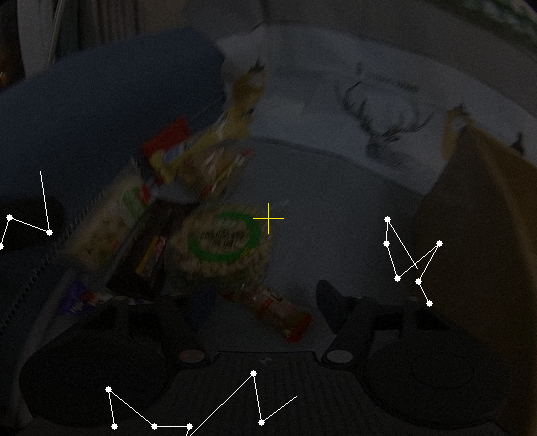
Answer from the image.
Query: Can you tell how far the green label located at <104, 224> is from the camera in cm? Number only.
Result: 19.1
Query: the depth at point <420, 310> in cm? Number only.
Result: 7.6
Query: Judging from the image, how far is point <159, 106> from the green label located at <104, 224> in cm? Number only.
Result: 15.3
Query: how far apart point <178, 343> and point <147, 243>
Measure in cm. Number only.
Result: 15.9
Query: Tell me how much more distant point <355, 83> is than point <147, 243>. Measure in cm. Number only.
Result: 17.2
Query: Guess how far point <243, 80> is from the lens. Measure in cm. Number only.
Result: 37.4
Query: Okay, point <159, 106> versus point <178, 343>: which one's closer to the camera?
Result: point <178, 343>
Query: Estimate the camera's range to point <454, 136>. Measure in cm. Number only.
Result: 34.6
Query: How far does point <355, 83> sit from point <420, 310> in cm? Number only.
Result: 42.3
